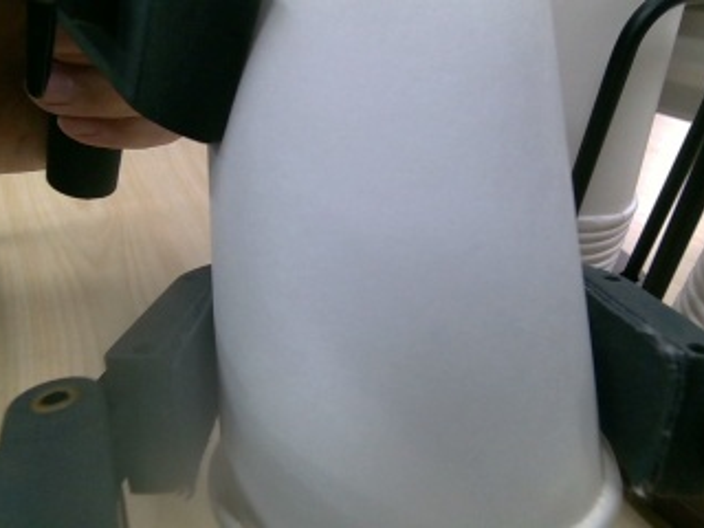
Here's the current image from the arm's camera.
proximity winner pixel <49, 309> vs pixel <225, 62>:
pixel <225, 62>
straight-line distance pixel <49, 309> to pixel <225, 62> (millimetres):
196
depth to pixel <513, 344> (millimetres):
62
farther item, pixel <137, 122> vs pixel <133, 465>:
pixel <137, 122>
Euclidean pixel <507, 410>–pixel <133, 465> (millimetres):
50
